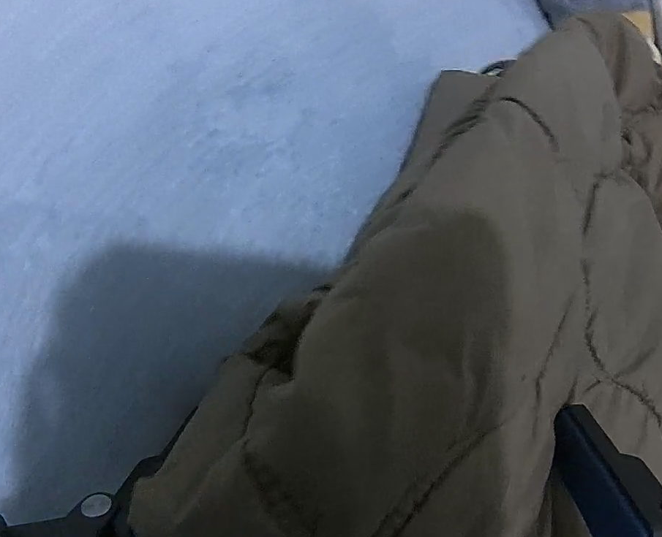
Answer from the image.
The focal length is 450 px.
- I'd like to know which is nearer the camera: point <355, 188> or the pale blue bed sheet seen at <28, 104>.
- The pale blue bed sheet seen at <28, 104>.
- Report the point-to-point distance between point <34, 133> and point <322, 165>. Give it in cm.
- Roughly 7.9 cm.
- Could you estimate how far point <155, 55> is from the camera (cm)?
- Roughly 10.2 cm.
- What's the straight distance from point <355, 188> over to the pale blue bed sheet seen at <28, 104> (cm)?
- Roughly 9.4 cm.
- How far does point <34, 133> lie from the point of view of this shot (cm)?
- Roughly 7.9 cm.
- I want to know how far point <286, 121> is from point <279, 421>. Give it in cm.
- Roughly 8.5 cm.
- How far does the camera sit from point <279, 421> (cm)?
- Roughly 7.2 cm.
